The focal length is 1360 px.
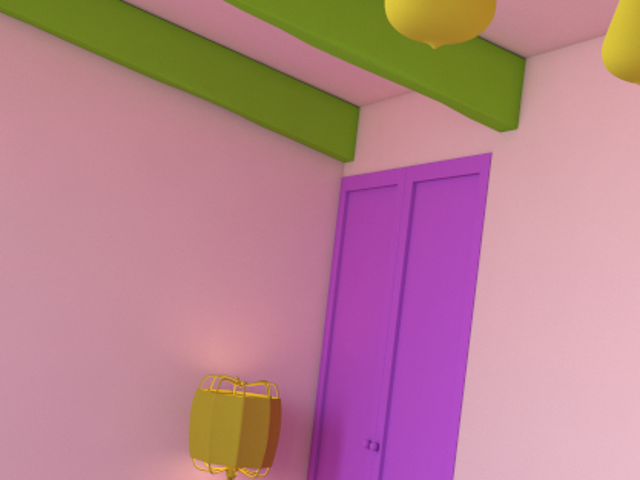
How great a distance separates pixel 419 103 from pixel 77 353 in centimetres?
209

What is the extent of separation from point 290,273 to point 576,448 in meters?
2.64

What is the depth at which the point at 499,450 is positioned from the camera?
17.5 feet

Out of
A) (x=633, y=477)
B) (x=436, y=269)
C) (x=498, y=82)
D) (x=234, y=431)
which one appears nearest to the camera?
(x=633, y=477)

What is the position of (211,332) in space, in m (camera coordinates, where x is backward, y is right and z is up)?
(-7.05, -0.56, -0.48)

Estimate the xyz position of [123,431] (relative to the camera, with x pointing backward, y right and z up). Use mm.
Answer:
(-6878, -1002, -982)

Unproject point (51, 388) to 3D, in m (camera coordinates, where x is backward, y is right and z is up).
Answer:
(-6.76, -1.35, -0.75)

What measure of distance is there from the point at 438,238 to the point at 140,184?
5.42ft

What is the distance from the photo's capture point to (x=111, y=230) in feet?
22.6

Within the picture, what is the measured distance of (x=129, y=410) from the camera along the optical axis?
22.6 ft

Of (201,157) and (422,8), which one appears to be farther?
(201,157)

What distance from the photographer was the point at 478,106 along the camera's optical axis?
5.50m

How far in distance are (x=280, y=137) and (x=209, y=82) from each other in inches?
20.1

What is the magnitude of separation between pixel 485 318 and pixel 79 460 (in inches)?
93.4

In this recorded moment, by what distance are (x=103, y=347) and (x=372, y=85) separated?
6.11 ft

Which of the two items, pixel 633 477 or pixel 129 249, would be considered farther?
pixel 129 249

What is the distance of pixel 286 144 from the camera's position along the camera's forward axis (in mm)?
7208

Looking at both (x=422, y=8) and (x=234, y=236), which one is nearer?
(x=422, y=8)

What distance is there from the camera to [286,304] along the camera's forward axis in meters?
7.19

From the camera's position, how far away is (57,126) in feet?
22.3

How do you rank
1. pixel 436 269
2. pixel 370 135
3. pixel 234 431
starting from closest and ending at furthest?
pixel 436 269
pixel 234 431
pixel 370 135

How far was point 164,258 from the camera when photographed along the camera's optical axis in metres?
6.97

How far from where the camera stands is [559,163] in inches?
206
